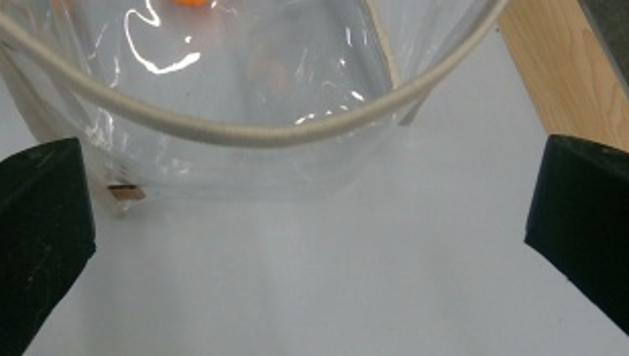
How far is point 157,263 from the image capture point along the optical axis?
0.298 meters

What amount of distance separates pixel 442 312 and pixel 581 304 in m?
0.102

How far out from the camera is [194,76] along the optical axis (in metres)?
0.329

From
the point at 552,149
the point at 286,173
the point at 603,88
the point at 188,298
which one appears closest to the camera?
the point at 552,149

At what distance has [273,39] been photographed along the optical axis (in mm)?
345

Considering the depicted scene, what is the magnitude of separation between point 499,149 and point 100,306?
0.311 meters

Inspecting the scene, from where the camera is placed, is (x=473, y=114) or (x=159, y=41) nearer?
(x=159, y=41)

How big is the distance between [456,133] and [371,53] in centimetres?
9.1

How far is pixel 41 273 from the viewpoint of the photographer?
68mm

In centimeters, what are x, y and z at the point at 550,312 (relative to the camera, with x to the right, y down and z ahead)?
(16.6, 9.5, 33.1)

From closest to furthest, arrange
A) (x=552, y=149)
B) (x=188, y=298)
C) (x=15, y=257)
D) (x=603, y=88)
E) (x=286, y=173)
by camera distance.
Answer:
1. (x=15, y=257)
2. (x=552, y=149)
3. (x=188, y=298)
4. (x=286, y=173)
5. (x=603, y=88)

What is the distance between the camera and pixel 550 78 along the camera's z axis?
394 mm

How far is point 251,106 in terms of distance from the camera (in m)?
0.331

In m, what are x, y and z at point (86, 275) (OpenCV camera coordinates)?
(-0.154, 0.066, 0.289)

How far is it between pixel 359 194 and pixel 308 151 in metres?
0.049

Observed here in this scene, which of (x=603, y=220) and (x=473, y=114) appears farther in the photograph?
(x=473, y=114)

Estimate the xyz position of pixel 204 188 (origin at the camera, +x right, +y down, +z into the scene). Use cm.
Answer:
(-7.9, 0.7, 31.3)

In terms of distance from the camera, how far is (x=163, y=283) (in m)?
0.296

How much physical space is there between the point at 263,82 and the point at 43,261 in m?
0.281

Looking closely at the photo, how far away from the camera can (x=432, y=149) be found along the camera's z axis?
344 millimetres

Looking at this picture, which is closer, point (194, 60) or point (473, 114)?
point (194, 60)

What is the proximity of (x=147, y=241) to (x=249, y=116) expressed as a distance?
0.115 m

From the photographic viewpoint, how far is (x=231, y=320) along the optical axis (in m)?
0.297
